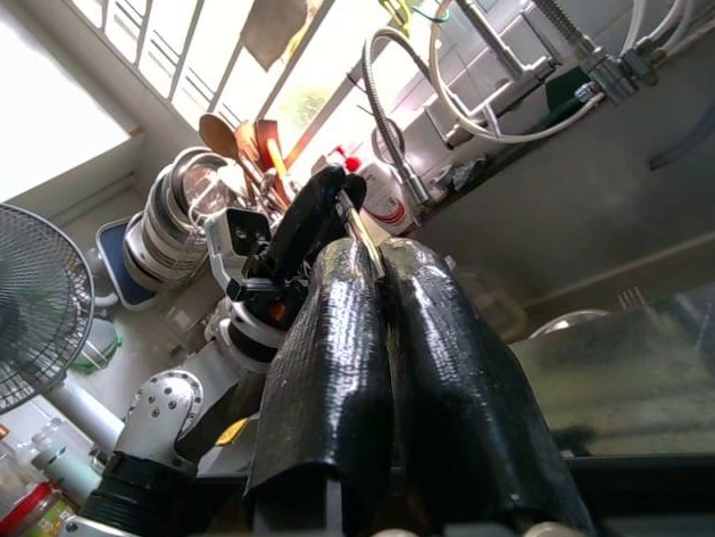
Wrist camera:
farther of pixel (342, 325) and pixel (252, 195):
Pixel (252, 195)
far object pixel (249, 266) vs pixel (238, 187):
Pixel (238, 187)
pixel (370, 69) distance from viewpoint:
0.537 m
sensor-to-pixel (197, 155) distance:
0.973 m
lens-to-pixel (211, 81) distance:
1.100 m
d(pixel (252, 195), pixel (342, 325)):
0.938 m
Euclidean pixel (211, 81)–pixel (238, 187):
0.342 m
